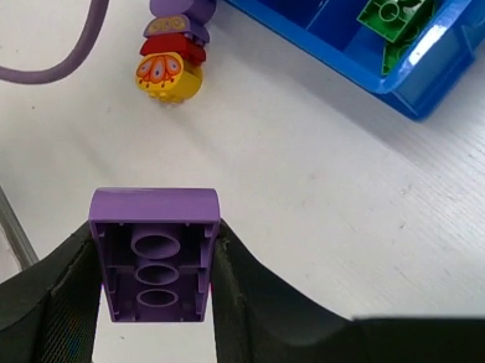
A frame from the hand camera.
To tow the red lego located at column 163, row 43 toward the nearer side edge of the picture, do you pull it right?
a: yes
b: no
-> b
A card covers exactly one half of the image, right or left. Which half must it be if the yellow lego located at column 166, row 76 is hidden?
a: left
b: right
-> a
